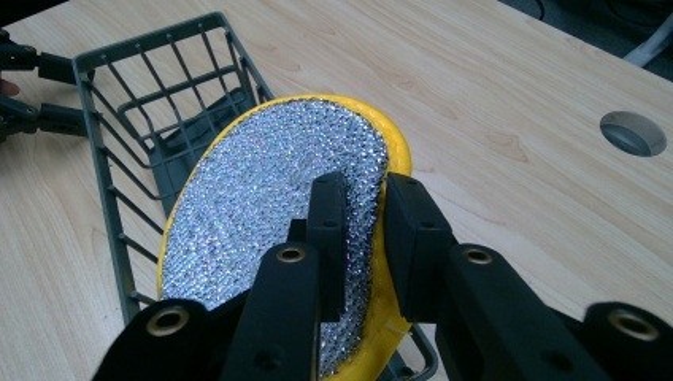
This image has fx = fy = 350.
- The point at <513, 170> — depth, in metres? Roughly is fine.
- 0.27 metres
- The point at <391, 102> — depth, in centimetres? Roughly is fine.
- 31 centimetres
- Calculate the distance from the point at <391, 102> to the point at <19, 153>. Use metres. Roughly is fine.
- 0.32 metres
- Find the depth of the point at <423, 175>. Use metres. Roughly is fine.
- 0.27 metres
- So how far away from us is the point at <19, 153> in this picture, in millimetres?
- 292 millimetres
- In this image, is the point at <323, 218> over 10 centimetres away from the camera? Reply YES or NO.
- NO
